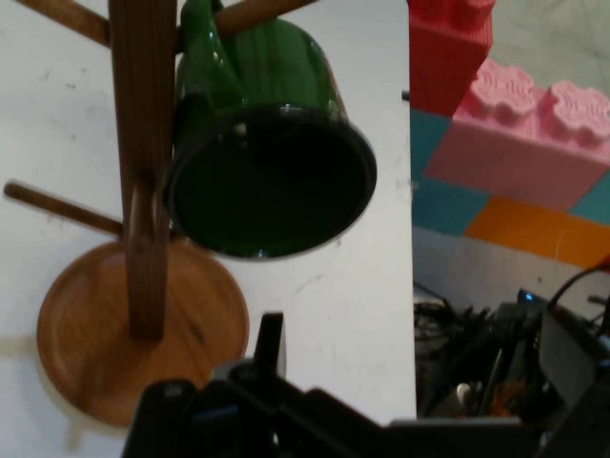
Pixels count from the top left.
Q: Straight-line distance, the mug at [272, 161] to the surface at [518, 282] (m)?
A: about 1.052 meters
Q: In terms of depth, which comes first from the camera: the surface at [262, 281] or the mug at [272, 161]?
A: the mug at [272, 161]
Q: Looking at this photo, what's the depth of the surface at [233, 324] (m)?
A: about 0.437 meters
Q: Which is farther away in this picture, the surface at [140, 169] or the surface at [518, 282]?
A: the surface at [518, 282]
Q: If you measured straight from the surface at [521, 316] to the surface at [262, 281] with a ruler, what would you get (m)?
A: about 0.469 meters
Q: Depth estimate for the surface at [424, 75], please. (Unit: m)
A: about 0.924 meters
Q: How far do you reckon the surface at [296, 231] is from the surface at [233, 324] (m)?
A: about 0.185 meters
